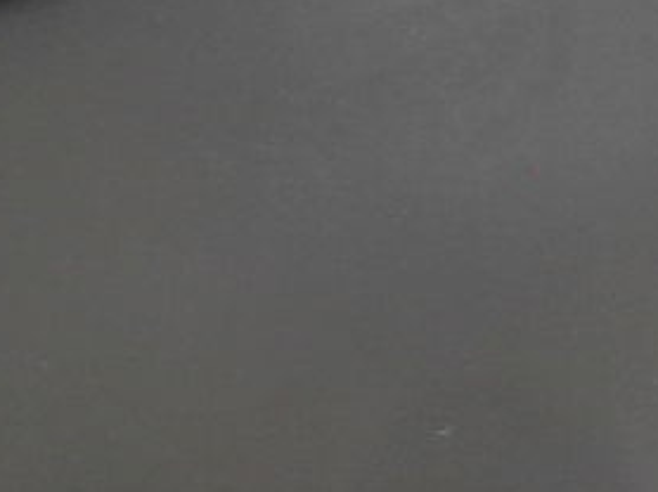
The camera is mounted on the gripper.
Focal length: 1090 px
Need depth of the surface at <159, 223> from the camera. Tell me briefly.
Approximately 29.4 centimeters.
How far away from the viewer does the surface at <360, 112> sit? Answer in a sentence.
It's roughly 29.9 centimeters from the lens.
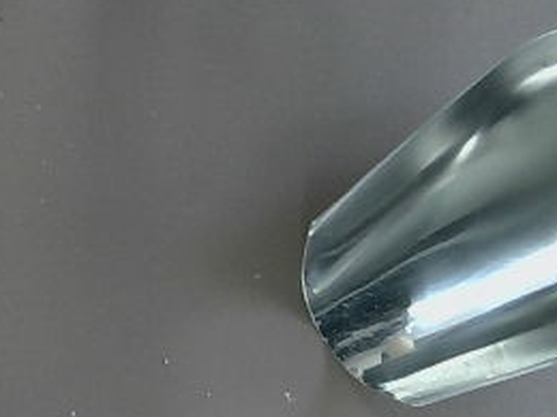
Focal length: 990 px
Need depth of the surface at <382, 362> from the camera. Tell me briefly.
Approximately 33.3 centimeters.
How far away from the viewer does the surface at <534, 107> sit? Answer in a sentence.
It's roughly 32.6 centimeters from the lens.
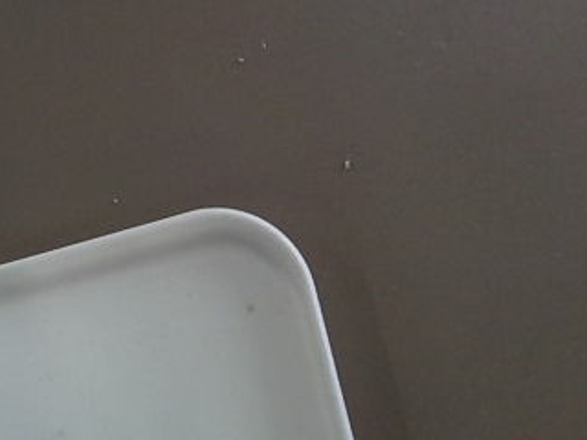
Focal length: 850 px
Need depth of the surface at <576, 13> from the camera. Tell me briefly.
Approximately 28.8 centimeters.
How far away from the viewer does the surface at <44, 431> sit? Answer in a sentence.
It's roughly 30.2 centimeters from the lens.
